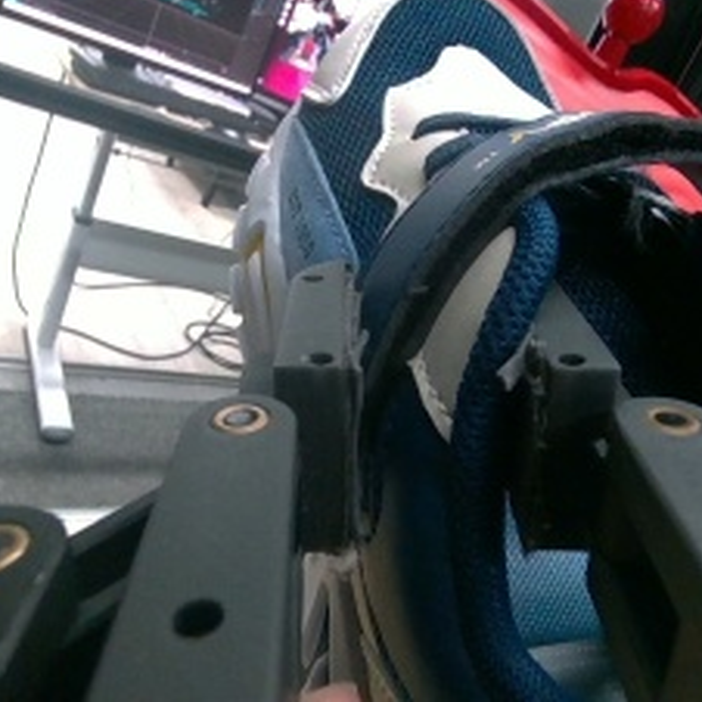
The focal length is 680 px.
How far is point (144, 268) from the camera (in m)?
1.81
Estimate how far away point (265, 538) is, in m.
0.06
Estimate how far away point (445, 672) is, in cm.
9.0
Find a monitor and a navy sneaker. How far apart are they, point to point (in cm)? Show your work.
Monitor: pixel (175, 13), depth ≈ 150.7 cm
Navy sneaker: pixel (479, 197), depth ≈ 8.9 cm
Offset in the image plane ≈ 83.3 cm
Depth offset = 150.7 − 8.9 = 141.8 cm
Distance = √(offset in the image plane² + depth offset²) = √(83.3² + 141.8²) = 164.5 cm
